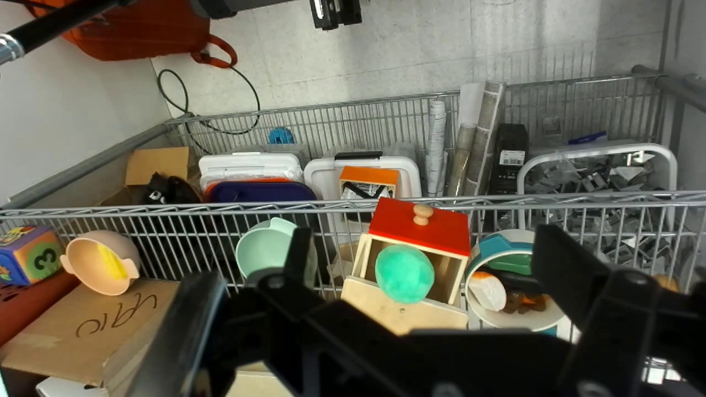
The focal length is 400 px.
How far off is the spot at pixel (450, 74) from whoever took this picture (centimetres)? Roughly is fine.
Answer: The z-distance from the camera to the spot at pixel (450, 74) is 112 centimetres.
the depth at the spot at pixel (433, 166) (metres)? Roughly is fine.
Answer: In this image, the depth of the spot at pixel (433, 166) is roughly 1.06 metres.
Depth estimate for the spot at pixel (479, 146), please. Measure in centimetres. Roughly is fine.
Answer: The depth of the spot at pixel (479, 146) is 102 centimetres.
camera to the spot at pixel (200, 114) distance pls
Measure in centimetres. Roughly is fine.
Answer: From where the picture was taken, the spot at pixel (200, 114) is about 136 centimetres away.
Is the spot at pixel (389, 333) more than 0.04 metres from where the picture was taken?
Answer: yep
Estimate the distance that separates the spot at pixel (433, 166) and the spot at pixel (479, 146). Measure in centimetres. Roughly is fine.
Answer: The spot at pixel (433, 166) and the spot at pixel (479, 146) are 12 centimetres apart.
